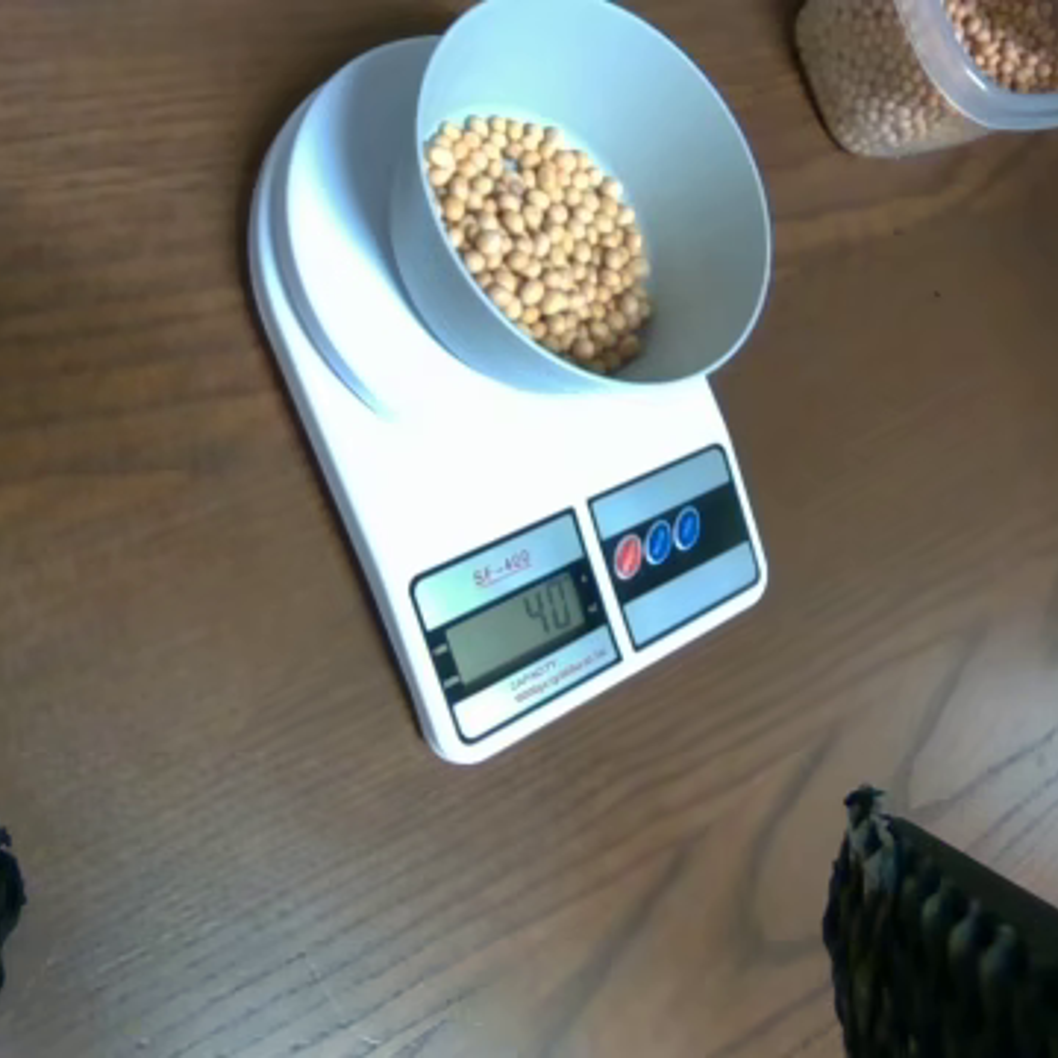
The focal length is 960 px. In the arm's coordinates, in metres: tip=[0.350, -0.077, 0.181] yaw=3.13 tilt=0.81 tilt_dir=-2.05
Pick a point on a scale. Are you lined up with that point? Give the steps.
Scale: pixel (551, 527)
Spot straight below the gripper: (122, 802)
Offset right in the picture ~ 0.126 m
Offset up in the picture ~ 0.088 m
Picture right, in the arm's axes = (cos(yaw), sin(yaw)) = (cos(3.13), sin(3.13)) = (-1.000, 0.012)
Picture up, in the arm's axes = (-sin(yaw), cos(yaw)) = (-0.012, -1.000)
Move = offset right * picture right + offset up * picture up = 0.126 * (-1.000, 0.012) + 0.088 * (-0.012, -1.000) = (-0.127, -0.086) m
Goal = tip + move = (0.350, -0.077) + (-0.127, -0.086) = (0.223, -0.163) m
Distance to move = sqrt((-0.127)**2 + (-0.086)**2) = 0.153 m
Lined up (within 0.02 m)? 0.153 >= 0.02, so no
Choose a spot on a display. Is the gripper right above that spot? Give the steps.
Display: pixel (536, 615)
Spot straight below the gripper: (122, 802)
Offset right in the picture ~ 0.122 m
Offset up in the picture ~ 0.059 m
Picture right, in the arm's axes = (cos(yaw), sin(yaw)) = (cos(3.13), sin(3.13)) = (-1.000, 0.012)
Picture up, in the arm's axes = (-sin(yaw), cos(yaw)) = (-0.012, -1.000)
Move = offset right * picture right + offset up * picture up = 0.122 * (-1.000, 0.012) + 0.059 * (-0.012, -1.000) = (-0.123, -0.058) m
Goal = tip + move = (0.350, -0.077) + (-0.123, -0.058) = (0.227, -0.135) m
Distance to move = sqrt((-0.123)**2 + (-0.058)**2) = 0.136 m
Lined up (within 0.02 m)? 0.136 >= 0.02, so no
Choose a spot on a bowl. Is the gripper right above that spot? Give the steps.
Bowl: pixel (562, 63)
Spot straight below the gripper: (122, 802)
Offset right in the picture ~ 0.101 m
Offset up in the picture ~ 0.224 m
Picture right, in the arm's axes = (cos(yaw), sin(yaw)) = (cos(3.13), sin(3.13)) = (-1.000, 0.012)
Picture up, in the arm's axes = (-sin(yaw), cos(yaw)) = (-0.012, -1.000)
Move = offset right * picture right + offset up * picture up = 0.101 * (-1.000, 0.012) + 0.224 * (-0.012, -1.000) = (-0.104, -0.223) m
Goal = tip + move = (0.350, -0.077) + (-0.104, -0.223) = (0.246, -0.300) m
Distance to move = sqrt((-0.104)**2 + (-0.223)**2) = 0.246 m
Lined up (within 0.02 m)? 0.246 >= 0.02, so no
